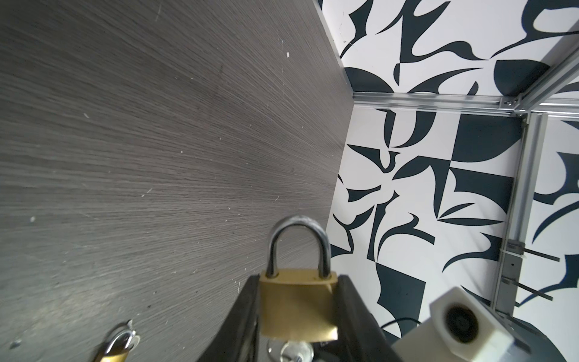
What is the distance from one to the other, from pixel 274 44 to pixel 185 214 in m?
0.227

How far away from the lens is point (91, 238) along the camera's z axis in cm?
14.2

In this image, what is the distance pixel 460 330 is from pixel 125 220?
0.840ft

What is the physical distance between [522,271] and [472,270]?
0.090m

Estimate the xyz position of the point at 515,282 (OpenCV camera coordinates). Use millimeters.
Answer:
(498, 235, 462)

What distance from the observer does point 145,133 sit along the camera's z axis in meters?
0.158

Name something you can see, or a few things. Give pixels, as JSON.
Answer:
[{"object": "brass padlock", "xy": [297, 307]}]

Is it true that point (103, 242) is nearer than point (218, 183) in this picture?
Yes

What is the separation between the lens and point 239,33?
220 mm

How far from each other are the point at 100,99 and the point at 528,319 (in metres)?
0.830

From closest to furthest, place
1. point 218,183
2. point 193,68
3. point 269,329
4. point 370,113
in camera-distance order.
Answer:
point 269,329 → point 193,68 → point 218,183 → point 370,113

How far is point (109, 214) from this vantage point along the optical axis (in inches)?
5.83

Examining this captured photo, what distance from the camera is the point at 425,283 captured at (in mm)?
563

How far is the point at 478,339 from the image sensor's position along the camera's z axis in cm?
12.9

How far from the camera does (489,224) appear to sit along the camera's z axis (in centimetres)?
52.0

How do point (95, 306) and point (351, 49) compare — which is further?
point (351, 49)

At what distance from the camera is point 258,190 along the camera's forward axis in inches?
11.84

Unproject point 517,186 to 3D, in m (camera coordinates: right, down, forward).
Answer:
(0.534, 0.032, 0.491)
